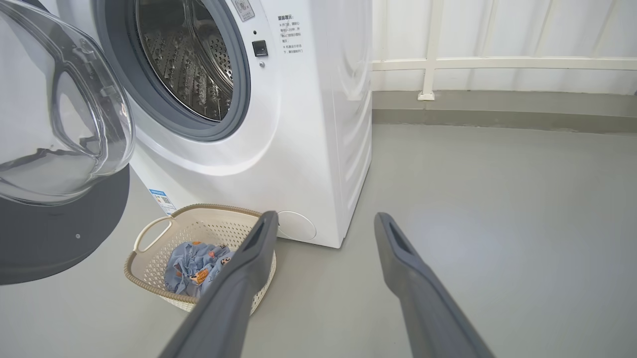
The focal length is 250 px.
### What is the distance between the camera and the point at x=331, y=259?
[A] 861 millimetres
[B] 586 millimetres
B

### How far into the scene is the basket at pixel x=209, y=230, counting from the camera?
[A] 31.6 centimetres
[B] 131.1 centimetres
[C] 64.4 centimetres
C

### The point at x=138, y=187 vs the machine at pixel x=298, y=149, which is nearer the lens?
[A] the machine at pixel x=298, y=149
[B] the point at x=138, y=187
A

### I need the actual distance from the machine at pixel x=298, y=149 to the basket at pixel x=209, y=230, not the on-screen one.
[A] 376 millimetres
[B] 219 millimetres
A

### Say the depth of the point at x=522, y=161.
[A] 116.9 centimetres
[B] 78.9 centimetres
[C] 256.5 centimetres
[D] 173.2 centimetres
B

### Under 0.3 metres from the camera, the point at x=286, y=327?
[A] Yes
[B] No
B

